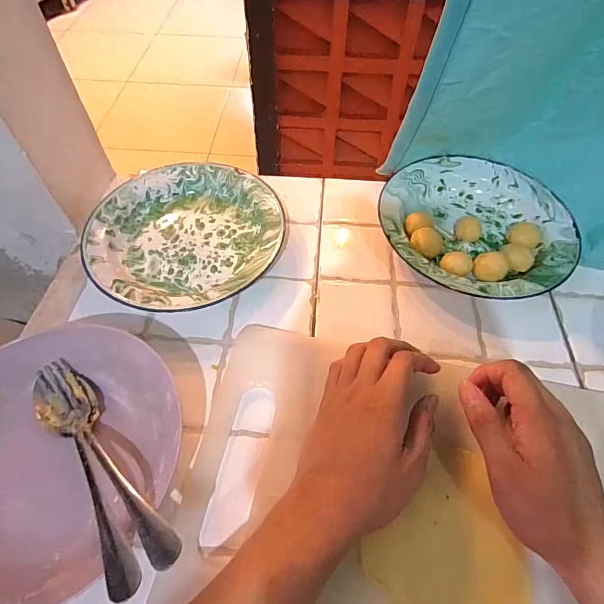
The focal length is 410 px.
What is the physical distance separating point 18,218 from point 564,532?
1.946 ft

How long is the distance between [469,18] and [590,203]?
274mm

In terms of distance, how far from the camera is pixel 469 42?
0.302 metres

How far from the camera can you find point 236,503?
33.6cm

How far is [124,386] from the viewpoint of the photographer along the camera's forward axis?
0.364 m

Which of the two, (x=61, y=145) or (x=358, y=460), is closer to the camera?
(x=358, y=460)

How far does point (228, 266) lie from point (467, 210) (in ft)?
0.974

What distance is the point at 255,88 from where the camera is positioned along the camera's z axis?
1.225 meters

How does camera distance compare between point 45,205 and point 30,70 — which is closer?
point 30,70

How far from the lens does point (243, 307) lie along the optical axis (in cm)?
43.1

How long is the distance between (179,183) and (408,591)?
463 mm

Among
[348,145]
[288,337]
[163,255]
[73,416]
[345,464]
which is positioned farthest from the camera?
[348,145]

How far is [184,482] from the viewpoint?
0.342 m

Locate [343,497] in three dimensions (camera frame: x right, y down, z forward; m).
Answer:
(0.028, 0.129, 0.287)

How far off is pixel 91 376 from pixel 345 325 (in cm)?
23.7

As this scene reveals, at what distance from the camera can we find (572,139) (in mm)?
448

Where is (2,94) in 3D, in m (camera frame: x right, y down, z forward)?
(-0.265, -0.184, 0.354)

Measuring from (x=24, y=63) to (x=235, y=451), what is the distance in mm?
405

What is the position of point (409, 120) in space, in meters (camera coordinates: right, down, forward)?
(0.105, -0.179, 0.392)

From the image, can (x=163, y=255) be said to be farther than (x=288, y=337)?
Yes

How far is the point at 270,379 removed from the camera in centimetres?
38.7

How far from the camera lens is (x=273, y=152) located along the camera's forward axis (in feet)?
4.635

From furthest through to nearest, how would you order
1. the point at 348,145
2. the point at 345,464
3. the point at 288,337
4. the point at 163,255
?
the point at 348,145, the point at 163,255, the point at 288,337, the point at 345,464
